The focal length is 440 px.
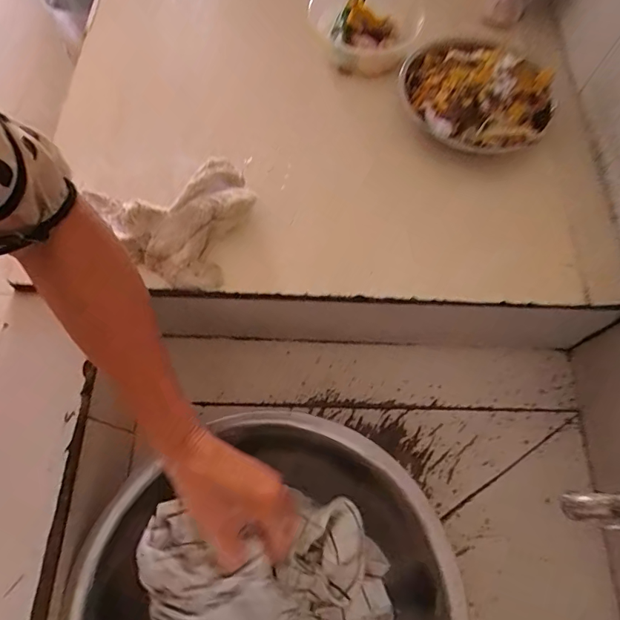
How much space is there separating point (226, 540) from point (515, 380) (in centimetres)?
40.3

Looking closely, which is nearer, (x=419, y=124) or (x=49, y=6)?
(x=419, y=124)

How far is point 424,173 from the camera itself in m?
0.592

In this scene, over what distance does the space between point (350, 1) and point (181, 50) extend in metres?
0.266

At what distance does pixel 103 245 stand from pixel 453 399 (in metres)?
0.433

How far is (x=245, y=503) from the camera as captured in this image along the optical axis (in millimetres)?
345

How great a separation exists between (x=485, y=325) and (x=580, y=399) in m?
0.181

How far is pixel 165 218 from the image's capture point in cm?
46.9

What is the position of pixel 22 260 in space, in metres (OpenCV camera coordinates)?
(-0.226, -0.039, 0.348)

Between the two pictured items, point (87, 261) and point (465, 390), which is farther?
point (465, 390)

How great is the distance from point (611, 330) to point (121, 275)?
0.525m

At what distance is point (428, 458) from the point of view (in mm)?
533

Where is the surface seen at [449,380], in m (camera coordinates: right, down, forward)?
(0.177, 0.090, 0.563)

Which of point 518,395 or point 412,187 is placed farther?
point 412,187

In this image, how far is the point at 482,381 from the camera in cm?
56.3

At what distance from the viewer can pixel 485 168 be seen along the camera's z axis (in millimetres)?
539

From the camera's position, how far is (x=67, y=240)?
0.337 m

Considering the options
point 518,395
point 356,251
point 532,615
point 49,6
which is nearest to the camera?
point 532,615

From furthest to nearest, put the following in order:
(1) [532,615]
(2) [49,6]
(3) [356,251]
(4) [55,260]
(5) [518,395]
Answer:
(2) [49,6] > (3) [356,251] > (5) [518,395] > (1) [532,615] > (4) [55,260]

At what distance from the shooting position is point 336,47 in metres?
0.580

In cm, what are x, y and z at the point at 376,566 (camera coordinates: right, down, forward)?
(7.2, 27.7, 47.9)

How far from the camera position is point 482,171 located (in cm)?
54.4

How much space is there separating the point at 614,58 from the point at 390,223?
350mm
